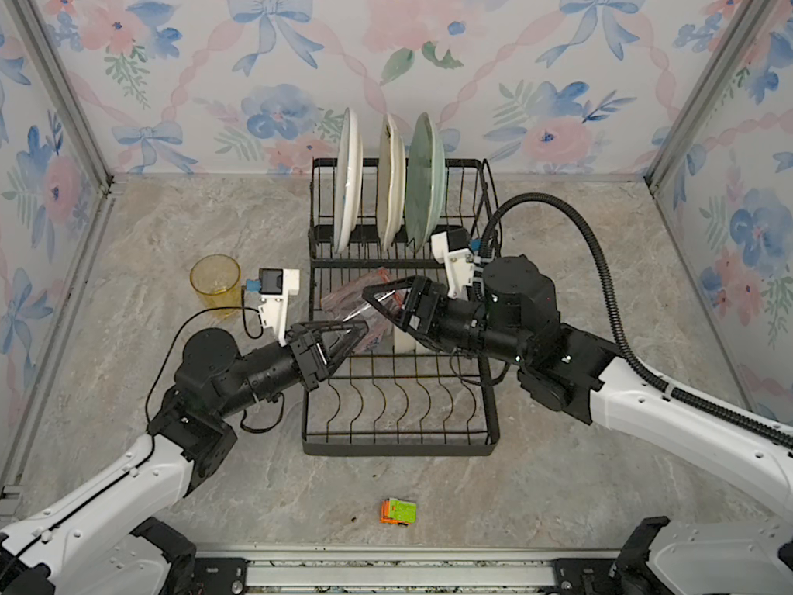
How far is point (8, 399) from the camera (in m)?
0.935
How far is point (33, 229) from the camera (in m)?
1.013
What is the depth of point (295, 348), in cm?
64.7
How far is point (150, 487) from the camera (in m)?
0.540
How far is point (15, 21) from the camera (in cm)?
94.4
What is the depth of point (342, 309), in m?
0.747
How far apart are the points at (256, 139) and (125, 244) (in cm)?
33.3
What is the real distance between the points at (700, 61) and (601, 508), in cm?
79.5
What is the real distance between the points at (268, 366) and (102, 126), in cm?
73.4
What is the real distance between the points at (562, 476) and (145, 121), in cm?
97.1
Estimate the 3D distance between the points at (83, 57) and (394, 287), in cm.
73.9
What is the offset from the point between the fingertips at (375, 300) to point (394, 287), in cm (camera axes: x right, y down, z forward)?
1.9, -2.2, -5.7
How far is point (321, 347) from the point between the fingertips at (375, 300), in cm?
10.3
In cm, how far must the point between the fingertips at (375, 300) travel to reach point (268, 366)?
16.6
